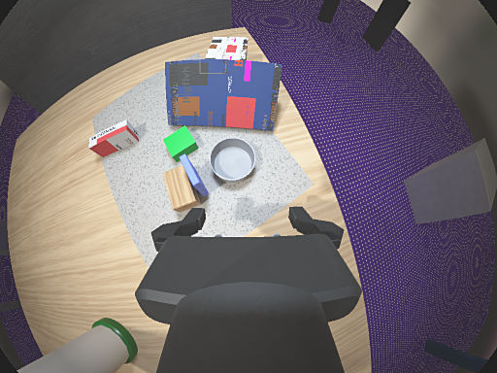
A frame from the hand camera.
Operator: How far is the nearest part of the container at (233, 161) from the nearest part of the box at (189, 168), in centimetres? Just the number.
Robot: 1.9
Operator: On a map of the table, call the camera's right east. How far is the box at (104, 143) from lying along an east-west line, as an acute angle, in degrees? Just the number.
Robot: 17
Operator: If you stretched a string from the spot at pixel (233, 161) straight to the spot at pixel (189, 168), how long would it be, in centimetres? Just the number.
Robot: 8.3
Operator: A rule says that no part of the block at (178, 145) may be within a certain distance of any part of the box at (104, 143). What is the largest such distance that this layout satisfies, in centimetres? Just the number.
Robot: 5.7
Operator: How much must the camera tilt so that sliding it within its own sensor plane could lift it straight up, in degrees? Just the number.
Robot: 76
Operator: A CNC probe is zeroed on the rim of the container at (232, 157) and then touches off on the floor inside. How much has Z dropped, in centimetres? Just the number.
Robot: 2.1
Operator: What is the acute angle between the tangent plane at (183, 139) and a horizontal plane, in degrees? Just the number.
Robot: 0
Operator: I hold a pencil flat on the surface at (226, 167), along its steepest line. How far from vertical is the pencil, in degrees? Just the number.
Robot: 90
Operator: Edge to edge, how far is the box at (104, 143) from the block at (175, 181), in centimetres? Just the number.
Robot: 9.4
